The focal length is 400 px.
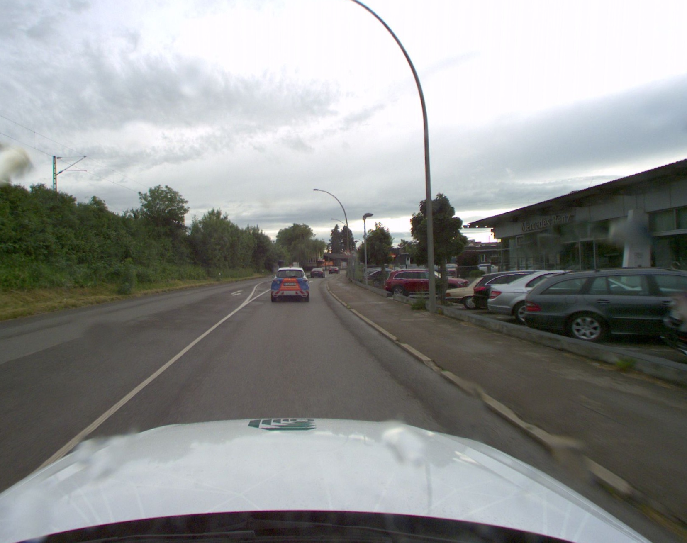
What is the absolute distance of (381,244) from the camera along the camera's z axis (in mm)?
35028

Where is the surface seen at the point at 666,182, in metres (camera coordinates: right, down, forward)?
(13.81, -3.89, 20.35)

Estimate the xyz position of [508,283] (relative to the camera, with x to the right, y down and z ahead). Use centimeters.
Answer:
(442, 33, 1218)

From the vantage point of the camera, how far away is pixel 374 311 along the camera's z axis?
13066 millimetres

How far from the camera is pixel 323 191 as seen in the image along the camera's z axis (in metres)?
44.3

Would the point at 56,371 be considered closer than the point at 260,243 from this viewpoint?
Yes

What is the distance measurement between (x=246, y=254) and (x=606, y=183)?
50.6 metres

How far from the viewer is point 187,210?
35.8m

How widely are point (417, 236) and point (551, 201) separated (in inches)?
415

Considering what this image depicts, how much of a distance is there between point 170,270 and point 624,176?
29348 mm

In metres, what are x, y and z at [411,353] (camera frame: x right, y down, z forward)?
(1.08, 1.38, 7.22)

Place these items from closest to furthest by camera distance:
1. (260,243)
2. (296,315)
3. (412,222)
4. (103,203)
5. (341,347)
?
(341,347)
(296,315)
(412,222)
(103,203)
(260,243)

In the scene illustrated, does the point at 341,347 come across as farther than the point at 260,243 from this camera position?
No

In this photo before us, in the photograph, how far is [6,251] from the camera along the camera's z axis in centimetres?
1479

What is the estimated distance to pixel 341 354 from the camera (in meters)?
7.07

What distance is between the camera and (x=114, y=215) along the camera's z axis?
27.4m

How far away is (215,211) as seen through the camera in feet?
185

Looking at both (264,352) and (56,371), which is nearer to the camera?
(56,371)

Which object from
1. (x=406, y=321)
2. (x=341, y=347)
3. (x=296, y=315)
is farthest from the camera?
(x=296, y=315)

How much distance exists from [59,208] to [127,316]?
13357 mm

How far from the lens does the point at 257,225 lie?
74.7 m

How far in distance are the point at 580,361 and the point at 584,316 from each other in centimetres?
315

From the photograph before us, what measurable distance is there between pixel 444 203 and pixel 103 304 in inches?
606
